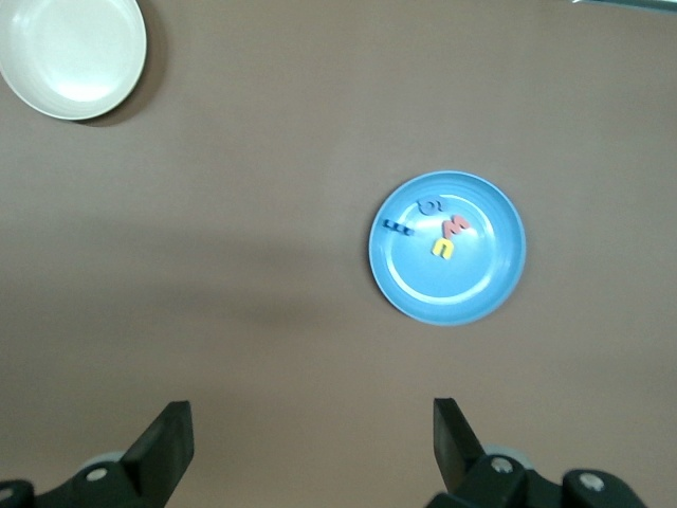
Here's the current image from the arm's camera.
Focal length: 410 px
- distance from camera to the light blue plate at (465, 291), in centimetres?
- Its depth is about 54.2 centimetres.
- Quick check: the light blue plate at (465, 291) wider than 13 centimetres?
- Yes
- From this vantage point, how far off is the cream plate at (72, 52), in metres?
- Roughly 0.537 metres.
